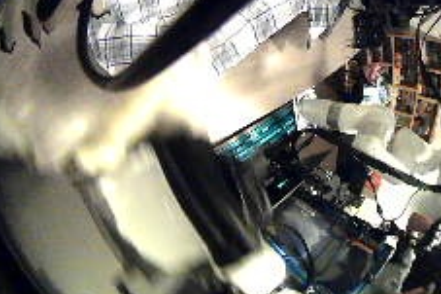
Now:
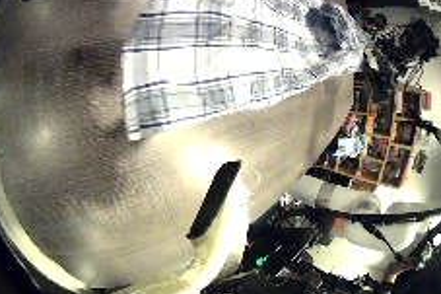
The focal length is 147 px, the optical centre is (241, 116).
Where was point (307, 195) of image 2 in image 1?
[318, 113]
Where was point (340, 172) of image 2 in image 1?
hidden
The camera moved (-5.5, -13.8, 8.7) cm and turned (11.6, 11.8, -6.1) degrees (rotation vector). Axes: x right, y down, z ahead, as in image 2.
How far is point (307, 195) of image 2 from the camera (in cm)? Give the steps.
In image 1: (318, 113)
Lens distortion: too large to triangulate
Depth by eye ≈ 40.3 cm
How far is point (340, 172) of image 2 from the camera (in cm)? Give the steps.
In image 1: hidden, so can't triangulate
Depth by eye ≈ 209.9 cm
